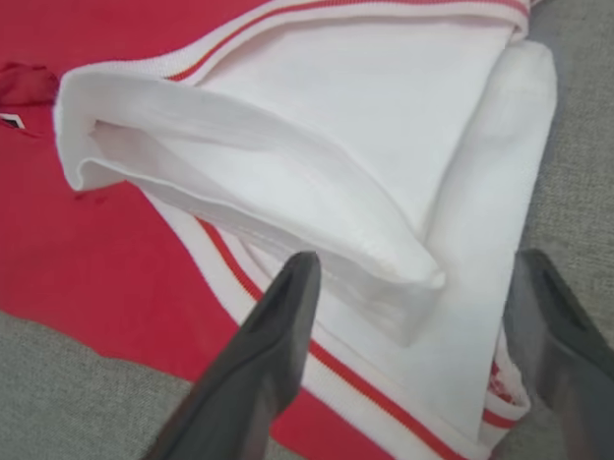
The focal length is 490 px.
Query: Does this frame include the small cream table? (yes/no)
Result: no
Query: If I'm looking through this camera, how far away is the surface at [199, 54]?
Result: 16.7cm.
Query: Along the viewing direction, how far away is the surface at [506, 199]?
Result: Approximately 12.8cm.
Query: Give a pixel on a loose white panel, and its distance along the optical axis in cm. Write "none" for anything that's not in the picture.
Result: [332, 124], 14.3cm
